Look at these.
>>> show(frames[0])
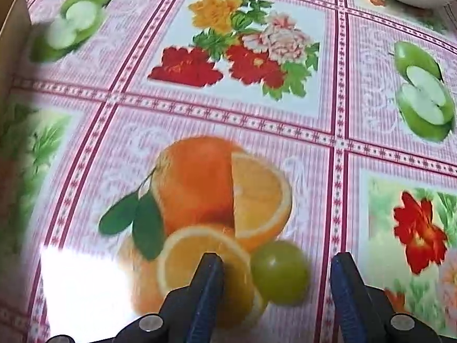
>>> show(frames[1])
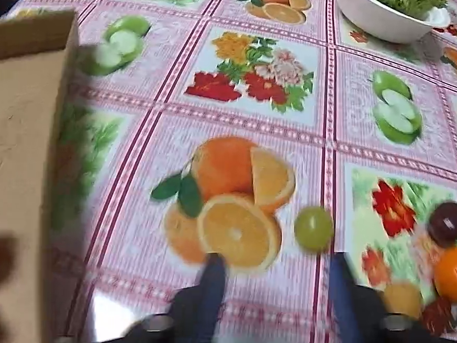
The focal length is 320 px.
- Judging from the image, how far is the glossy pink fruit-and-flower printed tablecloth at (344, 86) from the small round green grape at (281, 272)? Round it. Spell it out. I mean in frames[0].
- twelve centimetres
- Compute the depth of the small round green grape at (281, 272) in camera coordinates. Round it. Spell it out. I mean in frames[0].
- thirteen centimetres
